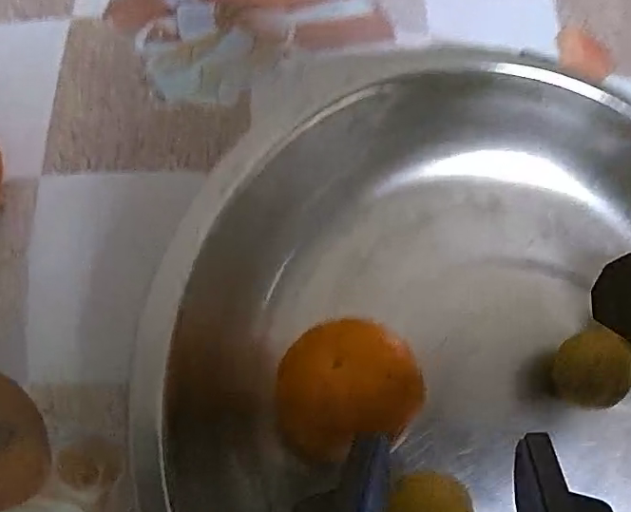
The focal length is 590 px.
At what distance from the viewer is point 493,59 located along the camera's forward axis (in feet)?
0.569

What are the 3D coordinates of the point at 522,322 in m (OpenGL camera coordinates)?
(0.066, -0.021, -0.177)

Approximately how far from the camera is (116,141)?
171 mm

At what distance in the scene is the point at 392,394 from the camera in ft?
0.431

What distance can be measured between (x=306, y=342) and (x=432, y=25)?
13.8cm

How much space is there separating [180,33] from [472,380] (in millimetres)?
149

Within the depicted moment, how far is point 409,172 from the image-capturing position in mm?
181

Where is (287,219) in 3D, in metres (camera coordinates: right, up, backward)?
(-0.008, 0.010, -0.158)

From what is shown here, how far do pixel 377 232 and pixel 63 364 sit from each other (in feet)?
0.324

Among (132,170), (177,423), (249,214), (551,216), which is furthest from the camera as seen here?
(551,216)

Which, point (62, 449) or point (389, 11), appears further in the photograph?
point (389, 11)

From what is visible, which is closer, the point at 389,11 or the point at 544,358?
the point at 544,358

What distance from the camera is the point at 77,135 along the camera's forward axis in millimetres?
169

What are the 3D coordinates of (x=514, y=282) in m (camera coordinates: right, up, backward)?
(0.064, -0.008, -0.181)

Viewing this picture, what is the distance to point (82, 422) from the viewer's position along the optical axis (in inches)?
5.54

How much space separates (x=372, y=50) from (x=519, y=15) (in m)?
0.075

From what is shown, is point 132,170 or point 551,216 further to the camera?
point 551,216

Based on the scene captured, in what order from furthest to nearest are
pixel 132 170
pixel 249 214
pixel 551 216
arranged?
pixel 551 216
pixel 132 170
pixel 249 214

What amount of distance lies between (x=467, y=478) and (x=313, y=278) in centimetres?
7.3

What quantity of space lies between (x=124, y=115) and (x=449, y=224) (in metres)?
0.110

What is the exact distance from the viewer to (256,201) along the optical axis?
145 mm

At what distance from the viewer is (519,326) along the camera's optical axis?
176 millimetres

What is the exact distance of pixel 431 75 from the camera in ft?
0.547
